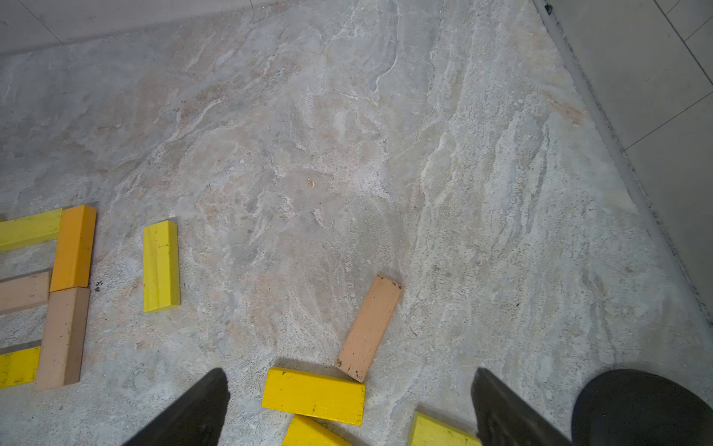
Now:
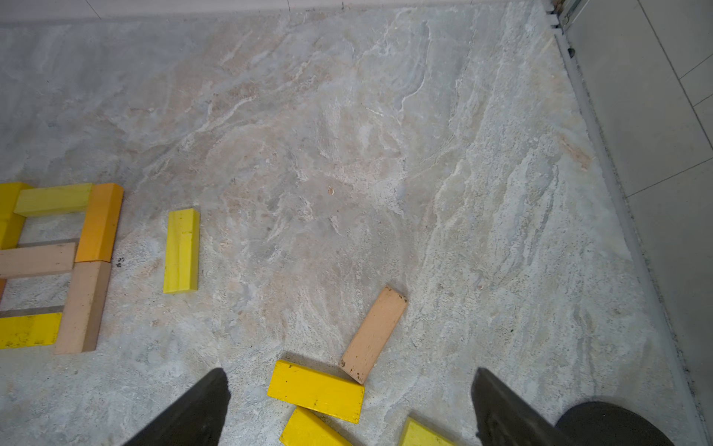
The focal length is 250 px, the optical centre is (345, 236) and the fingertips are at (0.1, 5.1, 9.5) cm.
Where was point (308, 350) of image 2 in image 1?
[303, 353]
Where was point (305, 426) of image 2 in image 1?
[305, 436]
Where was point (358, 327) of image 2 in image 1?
[352, 322]
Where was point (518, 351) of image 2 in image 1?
[527, 326]
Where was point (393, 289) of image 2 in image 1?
[386, 277]
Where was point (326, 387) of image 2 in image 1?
[324, 390]
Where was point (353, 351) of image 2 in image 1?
[349, 348]
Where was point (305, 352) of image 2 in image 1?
[299, 356]
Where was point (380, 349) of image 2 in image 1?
[378, 343]
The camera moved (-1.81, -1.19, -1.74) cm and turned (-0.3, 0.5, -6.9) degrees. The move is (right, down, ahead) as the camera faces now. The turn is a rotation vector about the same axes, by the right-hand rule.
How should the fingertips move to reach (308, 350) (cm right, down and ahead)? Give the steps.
Match in image 1: (303, 353)
Lens distortion: small
Corrected for the turn = (303, 353) rotated by (0.3, -0.5, 6.9) degrees = (287, 346)
Parallax in x = 287 − 308 = -21 px
Pixels from centre = 287 − 345 = -58 px
Depth = (focal length × move right − pixels from centre × move ahead) / parallax = (250 × (-1.81) − (-58) × (-1.74)) / (-21) = (-452.5 − 100.92) / (-21) = -553.42 / (-21) = 26.4 cm
Right of the camera ≈ -3.9 cm
Down from the camera ≈ 11.2 cm
Offset = (right, down, depth) − fingertips = (-3.9, 11.2, 26.4) − (0.1, 5.1, 9.5) = (-4.0, 6.1, 16.9) cm
Between the fingers? no
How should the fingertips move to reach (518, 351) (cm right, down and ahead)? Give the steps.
Match in image 1: (527, 326)
Lens distortion: small
Corrected for the turn = (527, 326) rotated by (0.3, -0.5, 6.9) degrees = (511, 345)
Parallax in x = 511 − 518 = -7 px, too small to triangulate
Depth ≈ 25.9 cm
Right of the camera ≈ 18.0 cm
Down from the camera ≈ 11.1 cm
Offset = (right, down, depth) − fingertips = (18.0, 11.1, 25.9) − (0.1, 5.1, 9.5) = (17.9, 6.0, 16.4) cm
Between the fingers? no
